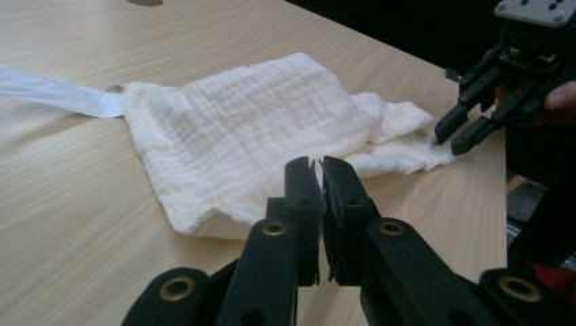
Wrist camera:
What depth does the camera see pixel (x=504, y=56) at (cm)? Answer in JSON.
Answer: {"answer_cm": 28.5}
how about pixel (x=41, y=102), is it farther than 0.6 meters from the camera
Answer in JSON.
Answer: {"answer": false}
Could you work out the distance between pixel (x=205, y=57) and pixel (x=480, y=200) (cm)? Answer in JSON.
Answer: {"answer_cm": 31.7}
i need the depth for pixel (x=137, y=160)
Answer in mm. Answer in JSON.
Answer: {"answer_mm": 207}
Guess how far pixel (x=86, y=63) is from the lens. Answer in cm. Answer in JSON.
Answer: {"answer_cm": 27.6}
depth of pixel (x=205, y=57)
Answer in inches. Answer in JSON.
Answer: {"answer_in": 13.2}
